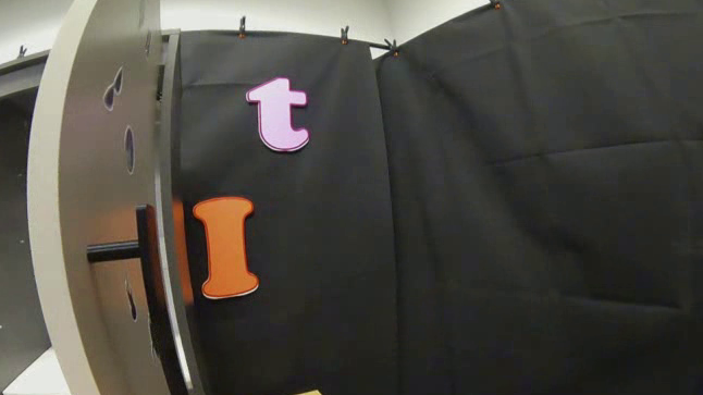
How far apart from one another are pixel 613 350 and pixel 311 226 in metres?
0.424

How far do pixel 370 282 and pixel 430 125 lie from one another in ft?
0.954

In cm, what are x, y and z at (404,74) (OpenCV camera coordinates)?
(9.2, -24.5, 56.2)

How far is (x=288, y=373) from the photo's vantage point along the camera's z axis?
0.439 metres

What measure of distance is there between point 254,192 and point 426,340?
36.3cm

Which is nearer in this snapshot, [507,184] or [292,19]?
[507,184]

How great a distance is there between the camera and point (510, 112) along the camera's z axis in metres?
0.381

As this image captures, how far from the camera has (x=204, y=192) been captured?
425 millimetres

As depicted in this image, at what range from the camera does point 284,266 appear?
1.520ft

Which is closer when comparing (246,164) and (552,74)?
(552,74)

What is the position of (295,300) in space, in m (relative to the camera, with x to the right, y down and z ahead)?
(-0.079, 0.165, 0.462)

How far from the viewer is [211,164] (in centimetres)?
43.5

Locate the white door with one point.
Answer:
[94,230]

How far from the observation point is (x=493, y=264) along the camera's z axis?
15.86 inches

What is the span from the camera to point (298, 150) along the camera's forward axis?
0.497 meters

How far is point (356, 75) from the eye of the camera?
56.7 cm

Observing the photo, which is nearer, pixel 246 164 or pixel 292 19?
pixel 246 164

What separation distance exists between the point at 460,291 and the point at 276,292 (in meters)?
0.258
